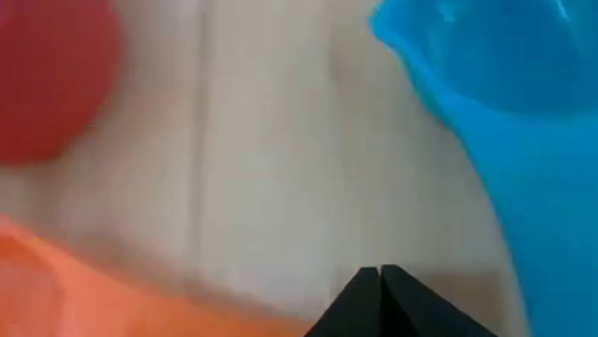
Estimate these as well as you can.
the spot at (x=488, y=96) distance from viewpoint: 0.124 m
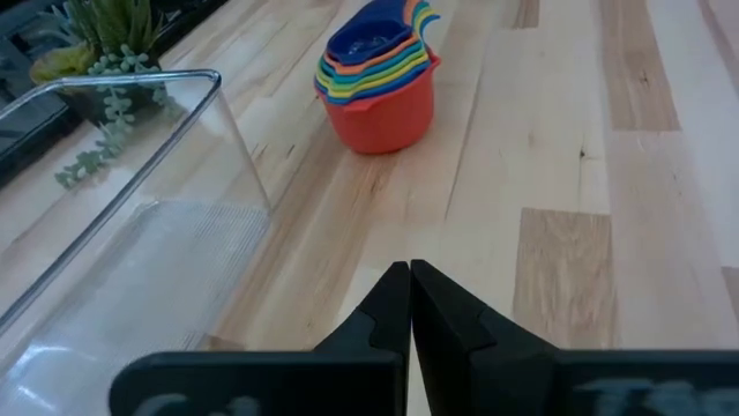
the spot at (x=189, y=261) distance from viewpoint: 0.249 m
